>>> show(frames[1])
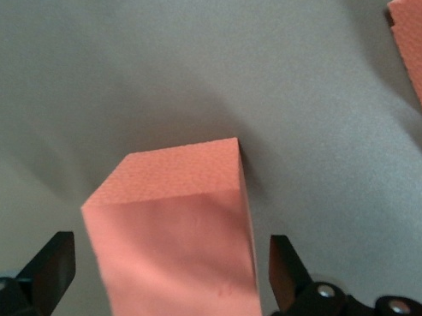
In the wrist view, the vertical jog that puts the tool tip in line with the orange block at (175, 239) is 2.5 centimetres up.
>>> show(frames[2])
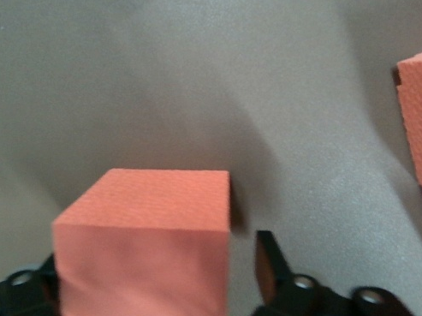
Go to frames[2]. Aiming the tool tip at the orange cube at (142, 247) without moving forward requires 0.6 centimetres left and 2.7 centimetres up.
